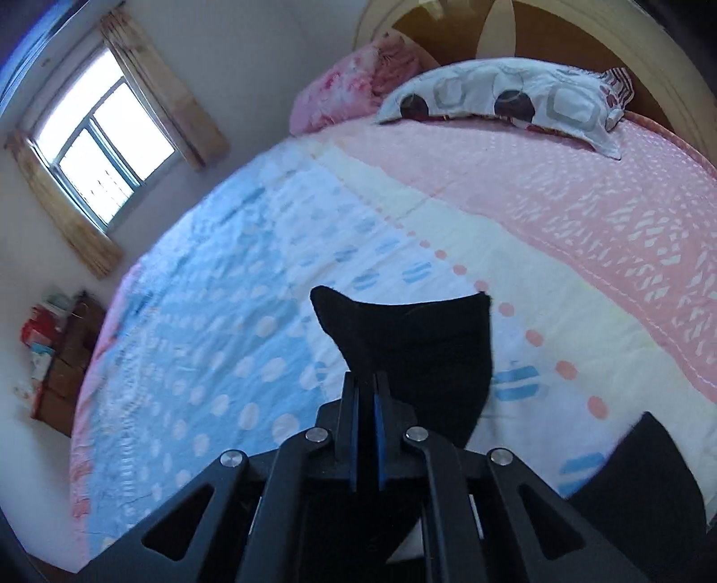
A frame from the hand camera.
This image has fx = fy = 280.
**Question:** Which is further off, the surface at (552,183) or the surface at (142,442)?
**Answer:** The surface at (142,442).

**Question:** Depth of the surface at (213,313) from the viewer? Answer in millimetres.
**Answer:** 414 mm.

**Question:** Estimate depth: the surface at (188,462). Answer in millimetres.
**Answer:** 255 mm.

